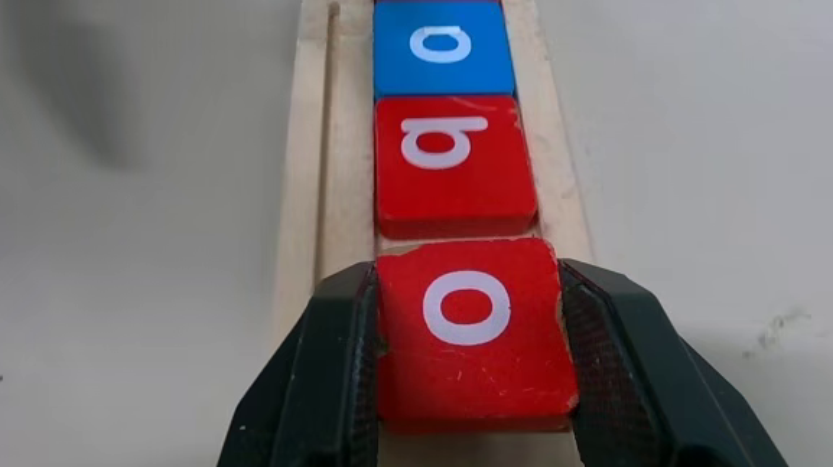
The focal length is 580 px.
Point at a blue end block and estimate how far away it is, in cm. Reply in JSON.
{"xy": [436, 48], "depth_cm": 13.1}
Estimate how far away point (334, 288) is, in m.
0.085
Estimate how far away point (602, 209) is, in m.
0.125
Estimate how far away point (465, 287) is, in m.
0.092
